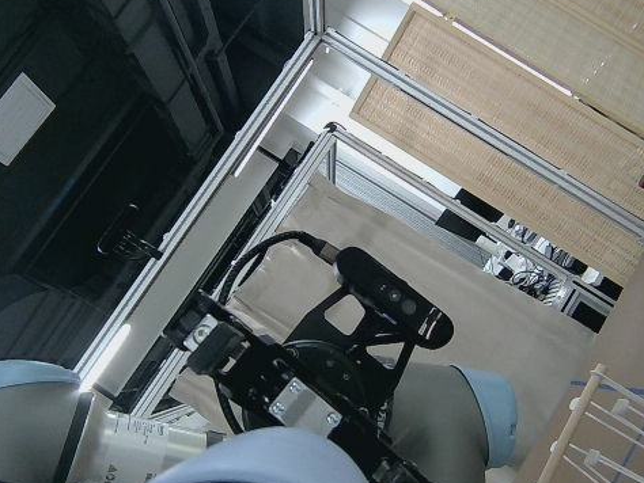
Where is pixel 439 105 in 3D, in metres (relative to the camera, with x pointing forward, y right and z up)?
(1.452, 0.272, 0.316)

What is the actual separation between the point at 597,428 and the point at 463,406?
80.6cm

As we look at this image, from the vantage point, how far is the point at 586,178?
182.5 centimetres

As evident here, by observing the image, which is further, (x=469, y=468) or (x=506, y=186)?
(x=506, y=186)

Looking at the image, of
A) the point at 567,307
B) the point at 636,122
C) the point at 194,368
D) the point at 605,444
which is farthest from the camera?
the point at 567,307

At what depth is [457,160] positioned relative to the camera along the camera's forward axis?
6.353 ft

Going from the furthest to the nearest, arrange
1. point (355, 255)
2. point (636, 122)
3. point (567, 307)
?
point (567, 307) > point (636, 122) > point (355, 255)

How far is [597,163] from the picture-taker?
1.83 meters

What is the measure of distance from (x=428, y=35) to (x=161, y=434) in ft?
5.24

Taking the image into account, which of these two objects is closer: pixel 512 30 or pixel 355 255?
pixel 355 255

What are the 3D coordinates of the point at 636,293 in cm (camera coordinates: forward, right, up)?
(132.0, 67.4, -11.2)

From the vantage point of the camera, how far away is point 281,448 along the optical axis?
14.6 centimetres

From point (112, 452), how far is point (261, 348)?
19.35 inches

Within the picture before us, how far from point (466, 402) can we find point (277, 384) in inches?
8.44

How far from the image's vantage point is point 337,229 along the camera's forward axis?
2012 millimetres

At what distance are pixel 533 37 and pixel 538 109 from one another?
25.7 centimetres

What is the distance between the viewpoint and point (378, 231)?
6.605ft

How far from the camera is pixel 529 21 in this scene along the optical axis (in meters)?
1.99

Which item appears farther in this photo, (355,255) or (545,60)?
(545,60)

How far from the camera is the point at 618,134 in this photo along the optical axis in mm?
1851

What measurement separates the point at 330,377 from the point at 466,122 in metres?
1.17

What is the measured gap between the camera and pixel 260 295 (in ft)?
6.53

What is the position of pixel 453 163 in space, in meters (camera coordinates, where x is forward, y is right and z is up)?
(1.940, 0.407, 0.242)
